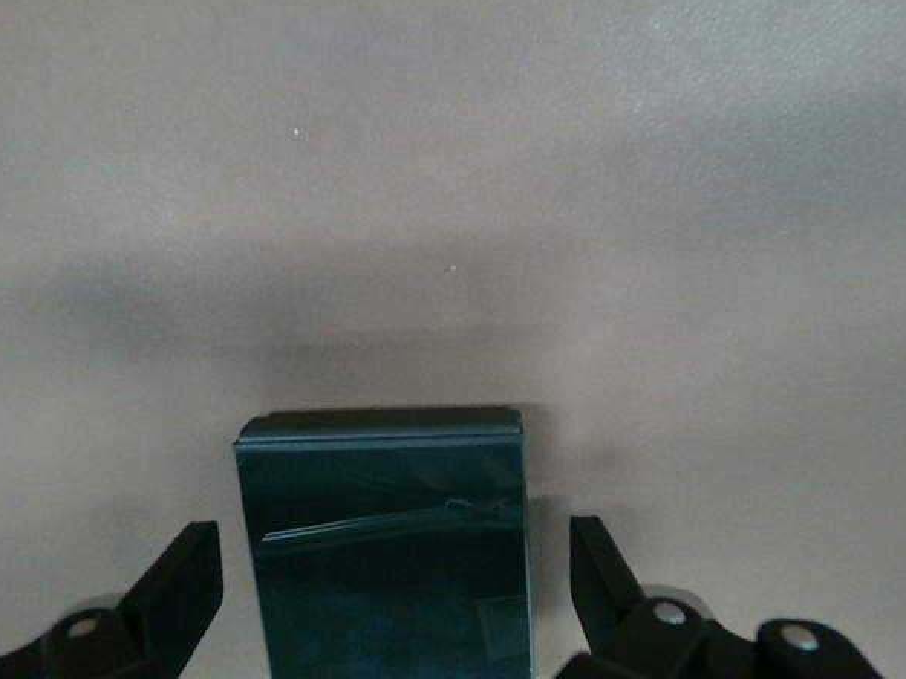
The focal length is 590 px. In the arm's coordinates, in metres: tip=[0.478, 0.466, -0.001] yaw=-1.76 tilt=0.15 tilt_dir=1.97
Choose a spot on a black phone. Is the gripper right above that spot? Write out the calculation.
Black phone: at (386, 526)
Where the gripper would land: (396, 529)
Error right in the image ≈ 0.002 m
Error up in the image ≈ 0.015 m
Image right, in the arm's axes = (cos(yaw), sin(yaw)) = (cos(-1.76), sin(-1.76)) = (-0.188, -0.982)
Image up, in the arm's axes = (-sin(yaw), cos(yaw)) = (0.982, -0.188)
Move = error right × image right + error up × image up = 0.002 × (-0.188, -0.982) + 0.015 × (0.982, -0.188) = (0.014, -0.005) m
Target = tip + move = (0.478, 0.466) + (0.014, -0.005) = (0.492, 0.461) m
Distance to move = √(0.014² + (-0.005)²) = 0.015 m
Lined up (within 0.02 m)? 0.015 < 0.02, so yes
